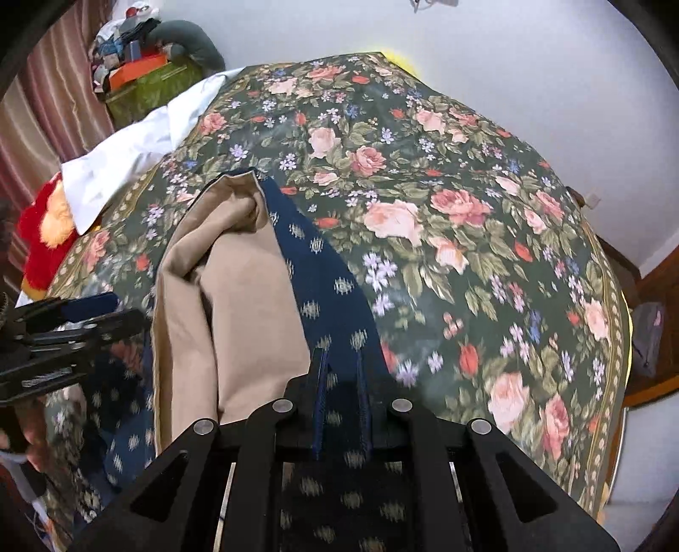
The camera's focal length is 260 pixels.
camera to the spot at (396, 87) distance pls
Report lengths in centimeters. Depth: 34.7 centimetres.
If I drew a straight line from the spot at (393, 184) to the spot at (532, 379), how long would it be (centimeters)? Looks like 23.3 centimetres.
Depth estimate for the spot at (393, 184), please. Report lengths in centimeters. About 26.3 centimetres.
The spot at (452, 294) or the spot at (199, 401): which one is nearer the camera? The closer one is the spot at (199, 401).
